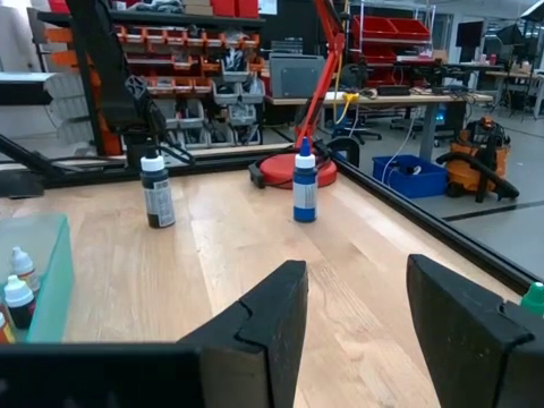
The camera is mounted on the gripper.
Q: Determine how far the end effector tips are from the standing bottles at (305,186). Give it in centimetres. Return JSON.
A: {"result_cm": 40.7}
